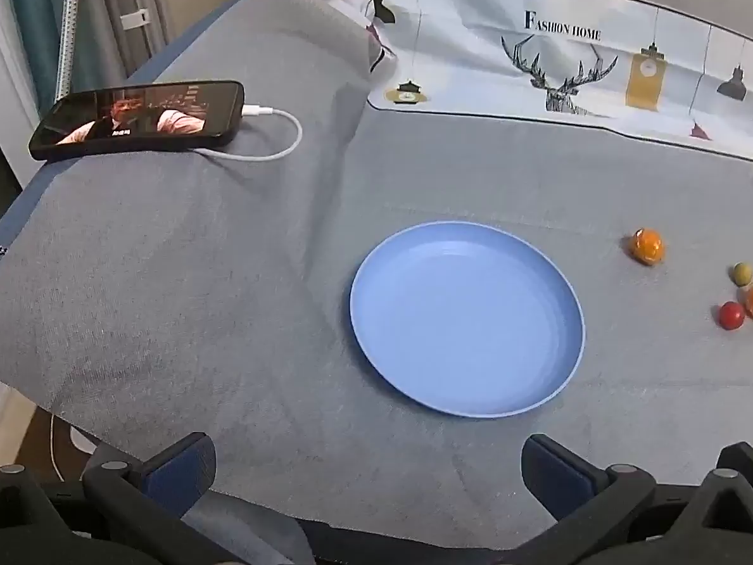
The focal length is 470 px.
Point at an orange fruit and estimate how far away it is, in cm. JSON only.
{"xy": [646, 247], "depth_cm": 44.6}
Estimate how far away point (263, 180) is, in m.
0.34
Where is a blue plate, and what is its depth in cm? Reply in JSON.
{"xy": [464, 316], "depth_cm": 40.3}
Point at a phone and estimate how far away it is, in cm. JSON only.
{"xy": [193, 113], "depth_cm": 29.9}
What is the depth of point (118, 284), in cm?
23.7
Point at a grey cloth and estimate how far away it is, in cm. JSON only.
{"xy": [164, 296], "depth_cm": 25.2}
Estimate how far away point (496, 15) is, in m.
0.58
